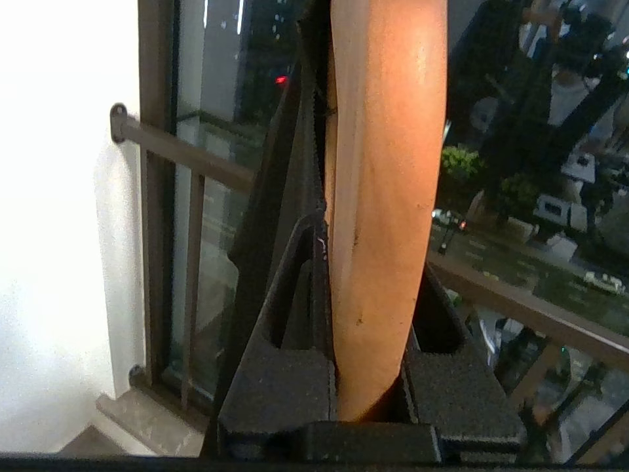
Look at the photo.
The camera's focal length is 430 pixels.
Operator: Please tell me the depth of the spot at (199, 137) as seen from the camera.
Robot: approx. 830 mm
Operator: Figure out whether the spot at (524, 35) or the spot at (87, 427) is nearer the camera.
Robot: the spot at (524, 35)
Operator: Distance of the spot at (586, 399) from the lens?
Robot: approx. 636 mm
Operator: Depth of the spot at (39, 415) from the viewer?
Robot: approx. 1140 mm
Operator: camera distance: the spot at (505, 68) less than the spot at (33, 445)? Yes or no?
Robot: yes
